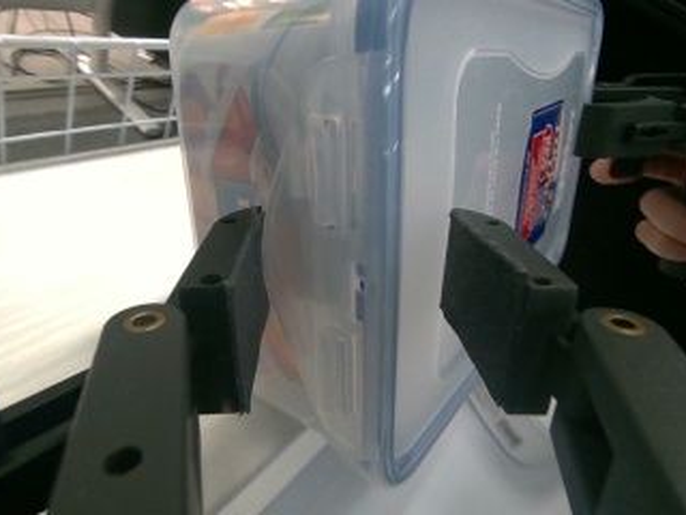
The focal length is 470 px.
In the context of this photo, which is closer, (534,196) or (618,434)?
(618,434)

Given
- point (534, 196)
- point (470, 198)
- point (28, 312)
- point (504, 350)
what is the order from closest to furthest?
point (504, 350)
point (470, 198)
point (534, 196)
point (28, 312)

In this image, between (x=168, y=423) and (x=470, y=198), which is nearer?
(x=168, y=423)

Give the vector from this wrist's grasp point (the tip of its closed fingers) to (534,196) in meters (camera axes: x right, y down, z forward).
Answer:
(0.082, -0.030, 0.104)

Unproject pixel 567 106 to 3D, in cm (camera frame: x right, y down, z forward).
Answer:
(10.5, -7.1, 22.1)

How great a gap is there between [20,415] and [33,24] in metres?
2.280

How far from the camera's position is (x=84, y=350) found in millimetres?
335

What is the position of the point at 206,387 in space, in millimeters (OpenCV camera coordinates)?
(-25, 24, 84)

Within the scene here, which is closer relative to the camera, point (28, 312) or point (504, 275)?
point (504, 275)

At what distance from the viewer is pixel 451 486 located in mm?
404

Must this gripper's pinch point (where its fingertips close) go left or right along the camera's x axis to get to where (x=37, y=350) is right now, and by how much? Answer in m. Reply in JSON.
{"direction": "left", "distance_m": 0.224}

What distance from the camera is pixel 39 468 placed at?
0.207ft

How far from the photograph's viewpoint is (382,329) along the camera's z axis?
4.57 inches

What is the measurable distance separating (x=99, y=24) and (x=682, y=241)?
1853 millimetres

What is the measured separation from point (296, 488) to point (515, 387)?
303 mm

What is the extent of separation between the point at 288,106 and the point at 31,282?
0.349 meters

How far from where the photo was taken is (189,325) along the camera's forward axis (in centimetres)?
8.1

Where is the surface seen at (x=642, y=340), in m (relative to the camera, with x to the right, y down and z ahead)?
(0.046, 0.013, 0.073)

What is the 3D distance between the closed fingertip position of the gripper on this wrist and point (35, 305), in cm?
34.1

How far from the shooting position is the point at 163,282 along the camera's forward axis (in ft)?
1.361

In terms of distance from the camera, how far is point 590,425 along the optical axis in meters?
0.071

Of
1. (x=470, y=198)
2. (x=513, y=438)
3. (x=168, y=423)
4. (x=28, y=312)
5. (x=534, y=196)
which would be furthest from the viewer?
(x=513, y=438)

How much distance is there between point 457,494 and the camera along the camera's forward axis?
400 mm

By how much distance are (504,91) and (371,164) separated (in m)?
0.096

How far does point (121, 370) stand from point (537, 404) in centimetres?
7.3

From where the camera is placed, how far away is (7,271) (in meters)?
0.362

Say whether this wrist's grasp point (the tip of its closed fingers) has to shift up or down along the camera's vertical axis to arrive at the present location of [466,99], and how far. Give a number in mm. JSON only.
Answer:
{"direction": "up", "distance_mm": 49}
